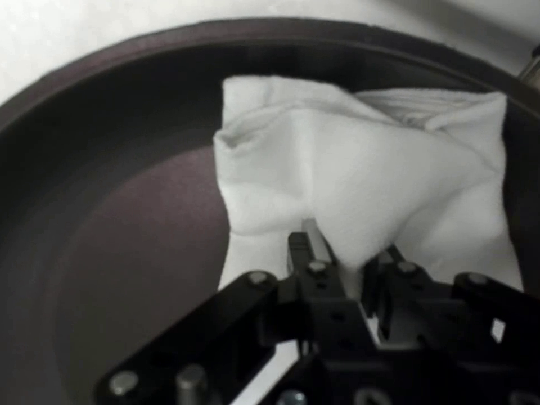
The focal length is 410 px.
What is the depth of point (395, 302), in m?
0.118
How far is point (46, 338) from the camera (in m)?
0.208
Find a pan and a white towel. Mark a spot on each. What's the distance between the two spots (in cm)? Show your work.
Pan: pixel (64, 235), depth ≈ 19.6 cm
White towel: pixel (377, 162), depth ≈ 14.5 cm
Difference across the image ≈ 13.7 cm
Depth difference = 19.6 - 14.5 = 5.1 cm
Total distance = sqrt(difference across the image^2 + depth difference^2) = sqrt(13.7^2 + 5.1^2) = 14.6 cm
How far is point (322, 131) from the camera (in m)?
0.151
